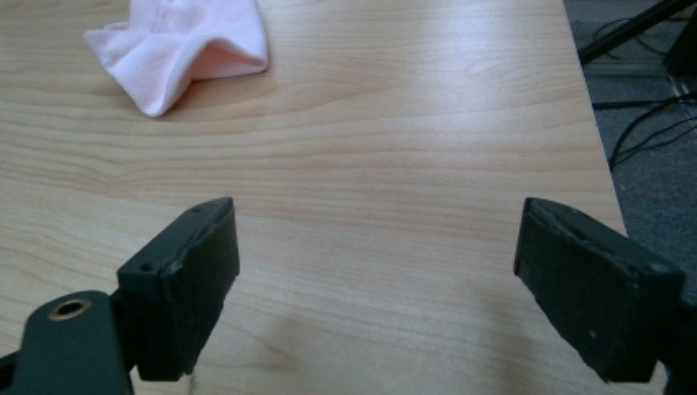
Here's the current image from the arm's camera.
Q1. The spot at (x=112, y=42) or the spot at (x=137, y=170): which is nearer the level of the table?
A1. The spot at (x=137, y=170).

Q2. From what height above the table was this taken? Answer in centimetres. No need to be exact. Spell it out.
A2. Eleven centimetres.

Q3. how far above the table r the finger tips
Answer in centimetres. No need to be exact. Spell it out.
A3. Two centimetres.

